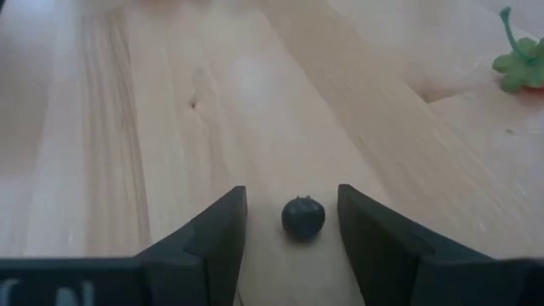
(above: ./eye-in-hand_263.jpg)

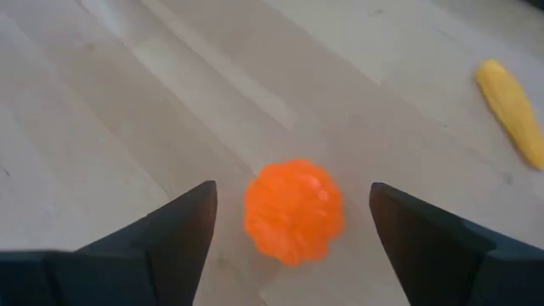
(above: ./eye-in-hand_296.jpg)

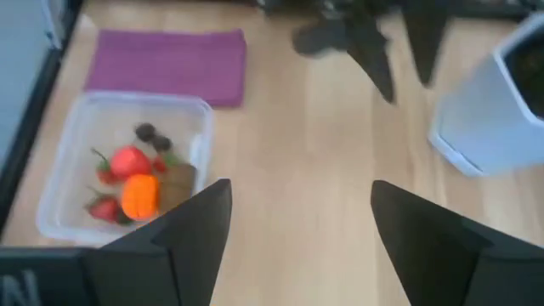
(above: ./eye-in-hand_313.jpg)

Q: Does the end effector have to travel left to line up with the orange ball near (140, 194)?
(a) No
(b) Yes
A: (b) Yes
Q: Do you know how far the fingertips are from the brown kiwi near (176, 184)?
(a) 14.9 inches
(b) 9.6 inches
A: (b) 9.6 inches
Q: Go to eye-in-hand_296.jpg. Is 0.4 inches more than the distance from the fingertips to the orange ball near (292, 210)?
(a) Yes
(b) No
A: (b) No
